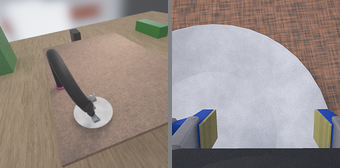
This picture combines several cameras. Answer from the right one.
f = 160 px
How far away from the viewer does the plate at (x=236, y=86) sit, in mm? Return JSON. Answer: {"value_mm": 189}
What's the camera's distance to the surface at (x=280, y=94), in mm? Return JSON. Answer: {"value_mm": 178}
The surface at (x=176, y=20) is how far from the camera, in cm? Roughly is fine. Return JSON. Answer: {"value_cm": 22}
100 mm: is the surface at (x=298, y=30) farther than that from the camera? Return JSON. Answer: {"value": true}
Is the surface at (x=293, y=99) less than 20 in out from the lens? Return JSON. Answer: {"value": true}
